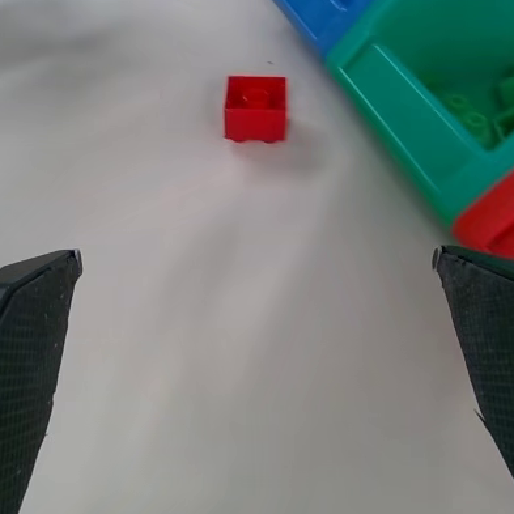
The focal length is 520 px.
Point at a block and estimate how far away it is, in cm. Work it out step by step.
Pixel: (257, 109)
Opposite edges: (255, 76), (255, 140)
Size in pixels = 140 − 76 = 64 px
Physical size ≈ 3.3 cm
Depth = focal length × physical size ÷ size in pixels = 520 × 3.3 ÷ 64 = 26.8 cm
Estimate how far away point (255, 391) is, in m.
0.188
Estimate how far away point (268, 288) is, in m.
0.218
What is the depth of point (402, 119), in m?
0.227
